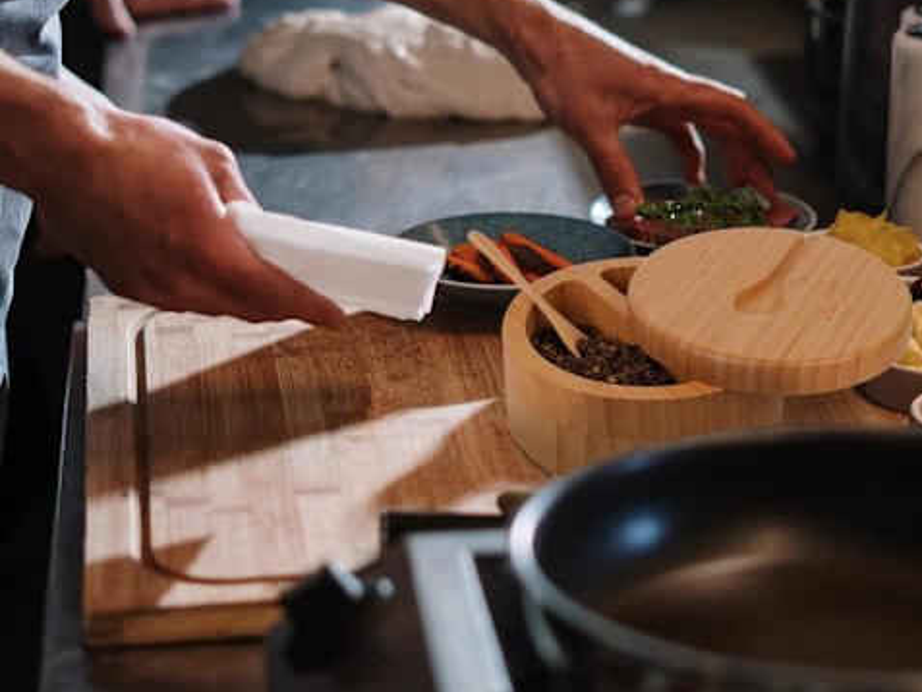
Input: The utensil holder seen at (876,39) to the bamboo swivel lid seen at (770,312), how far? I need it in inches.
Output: 17 in
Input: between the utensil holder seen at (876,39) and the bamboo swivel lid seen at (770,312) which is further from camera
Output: the utensil holder
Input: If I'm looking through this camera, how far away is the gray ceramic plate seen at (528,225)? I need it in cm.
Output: 198 cm
